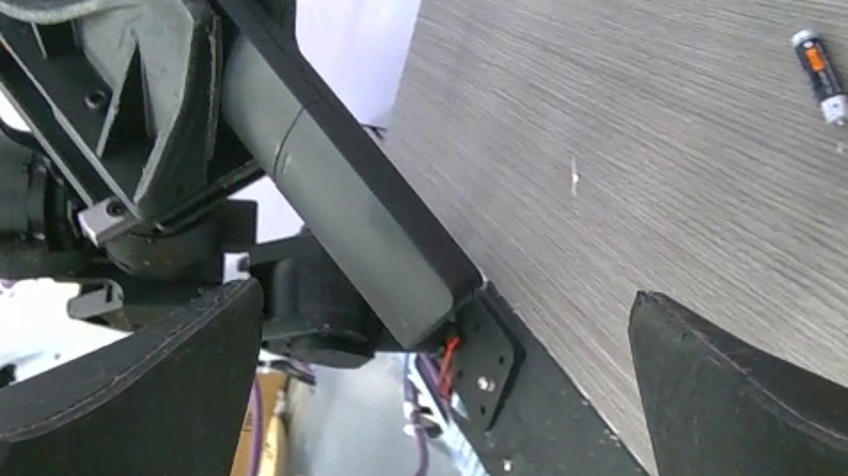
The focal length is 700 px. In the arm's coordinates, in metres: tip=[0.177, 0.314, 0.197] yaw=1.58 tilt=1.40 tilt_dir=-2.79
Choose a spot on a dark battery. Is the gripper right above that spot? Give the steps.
Dark battery: at (829, 91)
Spot straight below the gripper: (450, 301)
Gap right in the image ≈ -0.013 m, after correcting for the viewing angle (in raw pixels, the point is right of the landing spot)
Gap up in the image ≈ 0.098 m
Image right, in the arm's axes = (cos(yaw), sin(yaw)) = (cos(1.58), sin(1.58)) = (-0.009, 1.000)
Image up, in the arm's axes = (-sin(yaw), cos(yaw)) = (-1.000, -0.009)
Move = gap right · image right + gap up · image up = -0.013 · (-0.009, 1.000) + 0.098 · (-1.000, -0.009) = (-0.098, -0.014) m
Goal = tip + move = (0.177, 0.314) + (-0.098, -0.014) = (0.079, 0.300) m
Distance to move = √((-0.098)² + (-0.014)²) = 0.099 m
Lined up (within 0.02 m)? 0.099 ≥ 0.02, so no
